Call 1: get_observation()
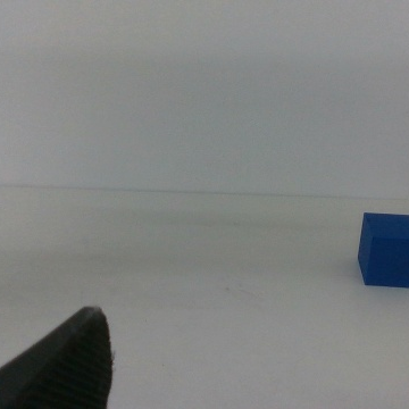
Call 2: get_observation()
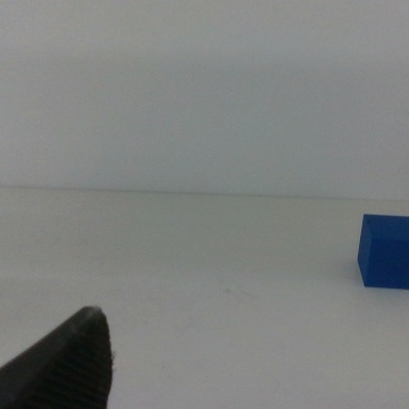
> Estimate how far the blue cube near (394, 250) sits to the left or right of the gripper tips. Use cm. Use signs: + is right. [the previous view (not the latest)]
+13.4
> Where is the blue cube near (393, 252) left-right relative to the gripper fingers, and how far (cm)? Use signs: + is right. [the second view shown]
+13.3
